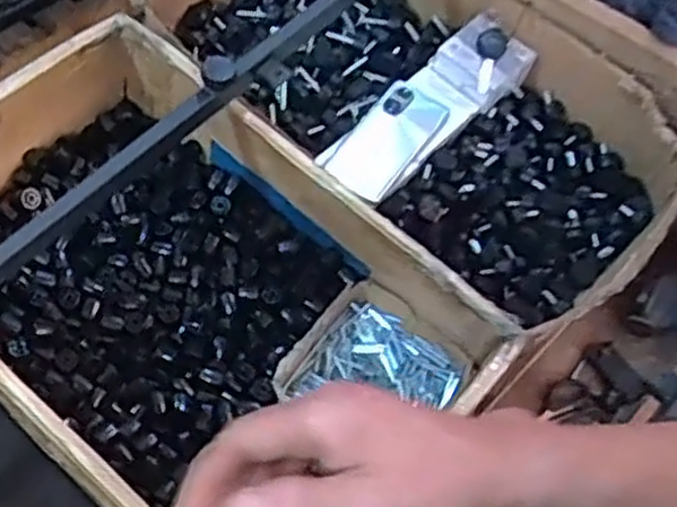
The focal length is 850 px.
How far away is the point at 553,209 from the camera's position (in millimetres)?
958

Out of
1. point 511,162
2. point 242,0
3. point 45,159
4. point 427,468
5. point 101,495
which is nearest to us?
point 427,468

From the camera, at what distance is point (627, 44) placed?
0.919 meters

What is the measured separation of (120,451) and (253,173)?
31.8 cm

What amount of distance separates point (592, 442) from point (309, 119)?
644 mm

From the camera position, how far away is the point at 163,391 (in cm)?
79.1

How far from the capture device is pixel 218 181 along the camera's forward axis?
2.959ft

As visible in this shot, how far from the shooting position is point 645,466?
0.432m

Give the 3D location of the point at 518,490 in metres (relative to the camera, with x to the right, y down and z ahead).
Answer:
(0.084, 0.112, 0.405)

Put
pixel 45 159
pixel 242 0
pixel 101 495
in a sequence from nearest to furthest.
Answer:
pixel 101 495, pixel 45 159, pixel 242 0

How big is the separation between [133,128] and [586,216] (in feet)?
1.649

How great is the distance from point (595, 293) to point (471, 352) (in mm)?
127

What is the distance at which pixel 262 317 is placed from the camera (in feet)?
2.756

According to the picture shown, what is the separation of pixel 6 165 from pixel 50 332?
0.688 feet

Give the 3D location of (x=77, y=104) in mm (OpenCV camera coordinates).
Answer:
(-281, -161, 898)

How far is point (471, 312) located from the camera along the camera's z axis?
75.2 centimetres

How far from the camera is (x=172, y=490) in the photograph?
752mm

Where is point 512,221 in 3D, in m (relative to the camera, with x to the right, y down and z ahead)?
(0.185, -0.033, 0.939)

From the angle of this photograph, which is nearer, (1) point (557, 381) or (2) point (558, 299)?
(2) point (558, 299)

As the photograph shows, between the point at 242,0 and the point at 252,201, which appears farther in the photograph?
the point at 242,0

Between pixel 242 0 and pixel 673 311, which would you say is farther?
pixel 242 0

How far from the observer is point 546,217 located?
94.8 centimetres

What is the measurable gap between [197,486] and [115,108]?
2.111 feet
